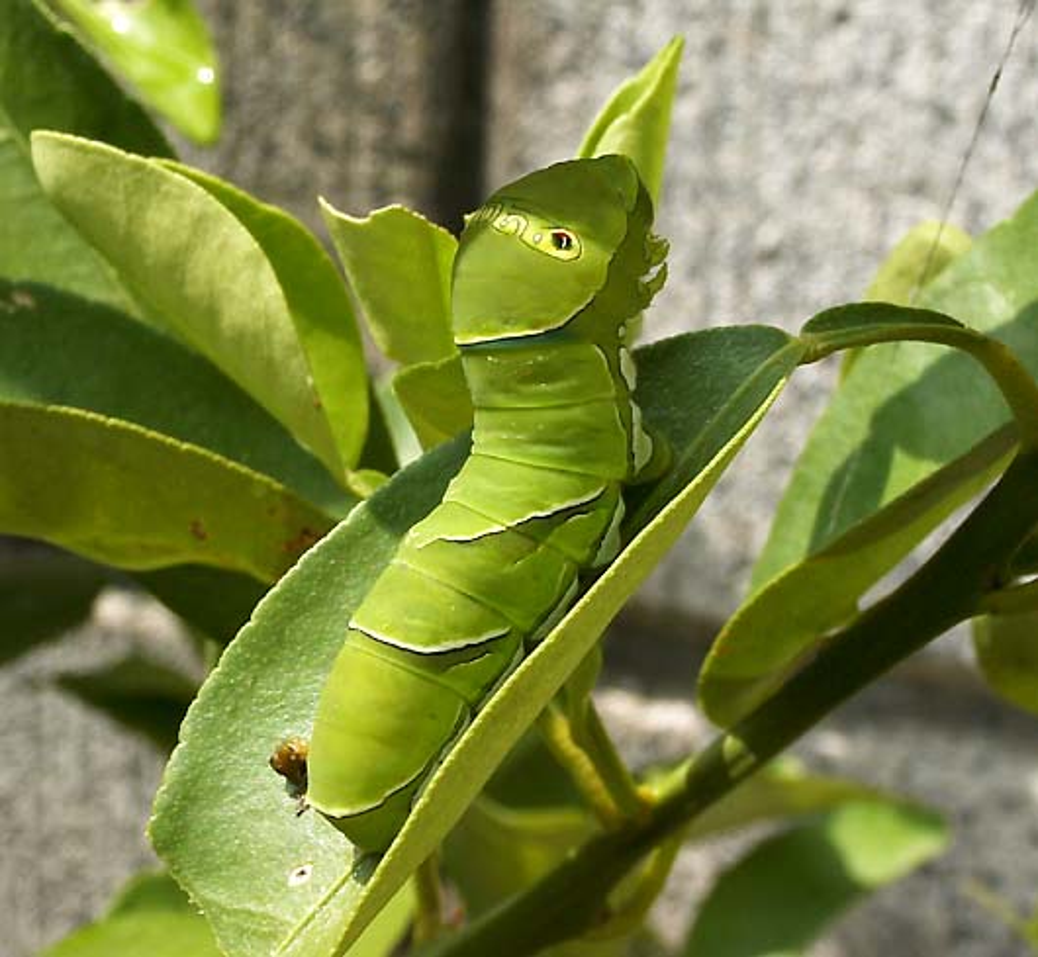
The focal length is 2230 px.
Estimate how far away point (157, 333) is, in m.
0.151
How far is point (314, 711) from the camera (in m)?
0.129
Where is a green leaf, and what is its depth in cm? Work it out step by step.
Location: (190, 271)
Edges: (53, 134), (343, 470)
Size in the image = √((343 − 53)² + (470 − 134)²) = 444 px
Physical size ≈ 2.7 cm
Distance from the camera = focal length × physical size ÷ size in the image = 2230 × 2.7 ÷ 444 = 13.6 cm
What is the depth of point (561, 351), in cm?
13.4
